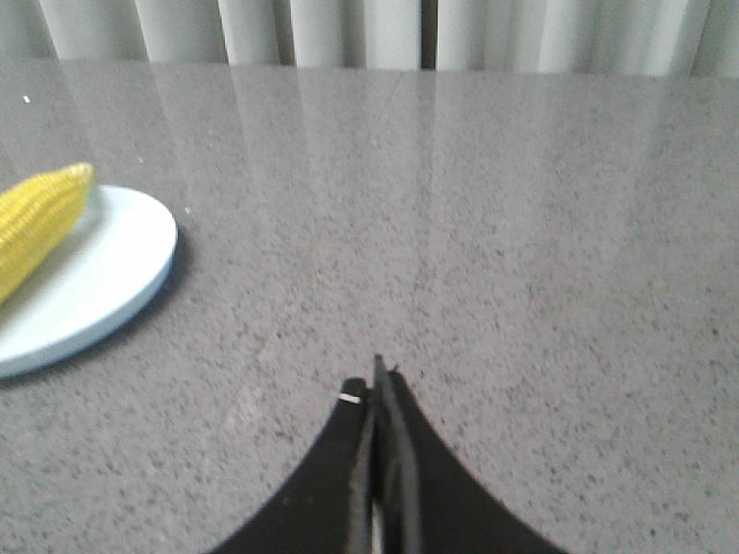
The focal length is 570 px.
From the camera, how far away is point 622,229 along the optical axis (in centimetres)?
38.5

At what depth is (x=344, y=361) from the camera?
29.8cm

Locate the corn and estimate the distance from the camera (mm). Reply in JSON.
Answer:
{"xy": [36, 219], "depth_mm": 349}

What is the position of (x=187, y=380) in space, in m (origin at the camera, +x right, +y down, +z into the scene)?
(-0.091, 0.060, 0.291)

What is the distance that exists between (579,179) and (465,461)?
27.2cm

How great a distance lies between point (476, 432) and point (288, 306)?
0.132 metres

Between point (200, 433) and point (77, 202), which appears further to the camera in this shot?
point (77, 202)

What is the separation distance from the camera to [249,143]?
51.6 centimetres

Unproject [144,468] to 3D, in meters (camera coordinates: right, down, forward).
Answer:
(-0.097, 0.090, 0.252)

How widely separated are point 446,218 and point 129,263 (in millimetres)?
214

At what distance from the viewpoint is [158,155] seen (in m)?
0.503

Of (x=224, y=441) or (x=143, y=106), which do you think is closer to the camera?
(x=224, y=441)

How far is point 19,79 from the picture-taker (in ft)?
2.238

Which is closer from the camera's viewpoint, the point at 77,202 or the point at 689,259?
the point at 689,259

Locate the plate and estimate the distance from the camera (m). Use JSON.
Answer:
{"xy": [103, 283], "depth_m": 0.352}

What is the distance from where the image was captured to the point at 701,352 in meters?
0.294

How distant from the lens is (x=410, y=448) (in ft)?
0.276

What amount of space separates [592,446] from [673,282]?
138 millimetres

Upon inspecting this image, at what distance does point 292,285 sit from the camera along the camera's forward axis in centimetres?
35.0
